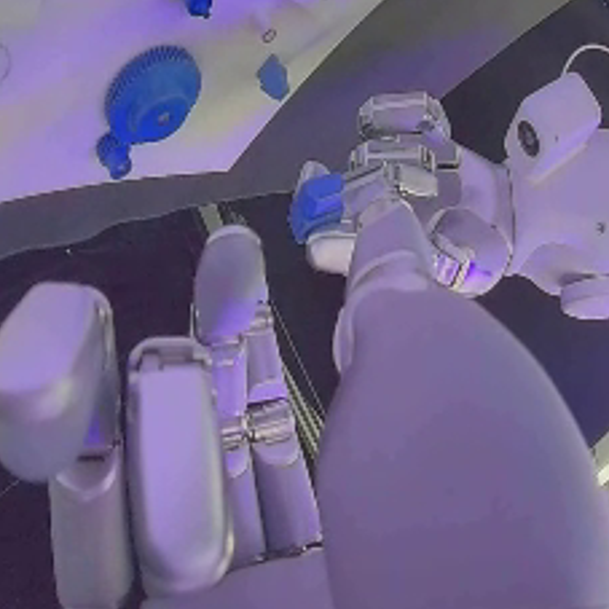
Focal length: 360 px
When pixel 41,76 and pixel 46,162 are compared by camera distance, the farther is pixel 46,162.
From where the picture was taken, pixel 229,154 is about 344 millimetres away.
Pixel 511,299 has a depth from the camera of 1038 millimetres.
